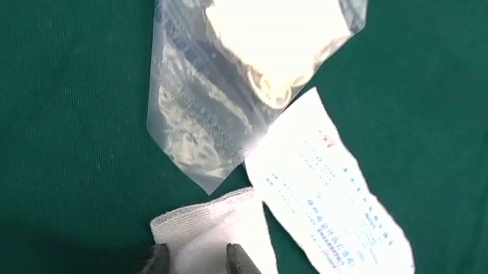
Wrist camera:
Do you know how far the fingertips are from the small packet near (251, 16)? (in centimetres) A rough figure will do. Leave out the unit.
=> 10
